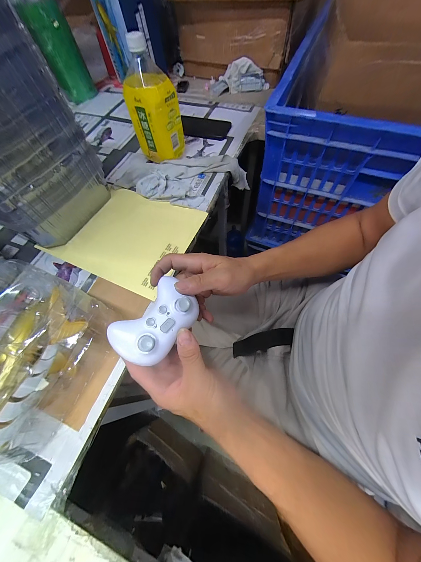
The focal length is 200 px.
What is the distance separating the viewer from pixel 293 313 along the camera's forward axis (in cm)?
39.9

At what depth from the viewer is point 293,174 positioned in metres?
0.525

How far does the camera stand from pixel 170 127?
0.434 meters

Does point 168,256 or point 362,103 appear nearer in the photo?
point 168,256

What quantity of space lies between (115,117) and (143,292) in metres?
0.592

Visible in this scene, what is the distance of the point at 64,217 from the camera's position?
37.5 centimetres

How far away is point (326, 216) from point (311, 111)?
0.283 meters

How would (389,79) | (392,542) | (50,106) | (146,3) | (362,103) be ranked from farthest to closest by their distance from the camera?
(146,3) > (362,103) > (389,79) > (50,106) > (392,542)

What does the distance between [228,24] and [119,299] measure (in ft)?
2.682

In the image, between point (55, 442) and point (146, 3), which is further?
point (146, 3)

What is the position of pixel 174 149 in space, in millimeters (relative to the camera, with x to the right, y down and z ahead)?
(-82, -303, 469)

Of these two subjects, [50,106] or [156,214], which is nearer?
[50,106]

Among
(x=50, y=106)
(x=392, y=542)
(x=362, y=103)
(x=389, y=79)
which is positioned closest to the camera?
(x=392, y=542)

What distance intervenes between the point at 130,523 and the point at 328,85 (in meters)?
1.129

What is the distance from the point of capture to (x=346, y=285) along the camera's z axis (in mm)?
278

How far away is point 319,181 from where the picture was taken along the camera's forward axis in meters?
0.511

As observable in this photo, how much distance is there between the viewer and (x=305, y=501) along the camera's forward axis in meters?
0.221

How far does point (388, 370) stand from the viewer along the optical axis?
17.1 cm

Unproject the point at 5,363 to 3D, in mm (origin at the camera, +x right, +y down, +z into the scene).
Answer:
(-246, 99, 245)

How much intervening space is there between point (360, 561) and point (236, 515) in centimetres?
39.7

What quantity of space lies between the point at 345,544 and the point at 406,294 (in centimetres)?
26.1

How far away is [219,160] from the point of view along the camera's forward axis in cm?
47.4

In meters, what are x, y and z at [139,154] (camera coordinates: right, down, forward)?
(-0.182, -0.325, 0.525)
